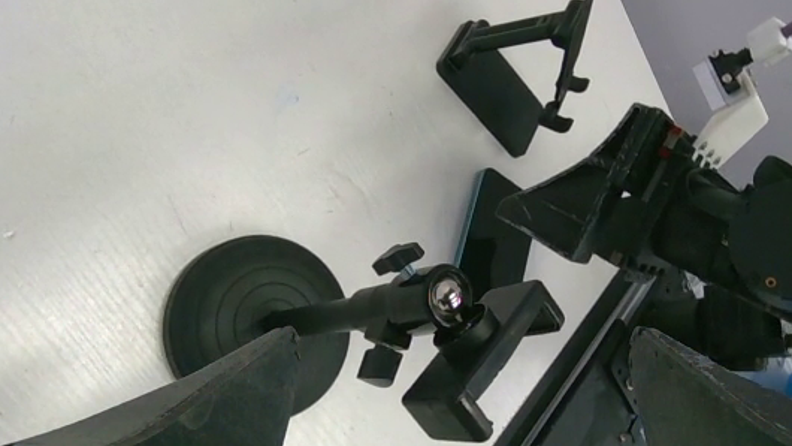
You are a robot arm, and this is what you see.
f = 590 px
Q: How far is the black stand near (487, 84) from my fingertips? (Unit: metres)
A: 0.412m
Q: what depth is the small black knob near (404, 255) at
(Unit: metres)
A: 0.227m
Q: From the jaws, how far left or right is the small black knob near (404, 255)? (Unit: metres)
A: left: 0.024m
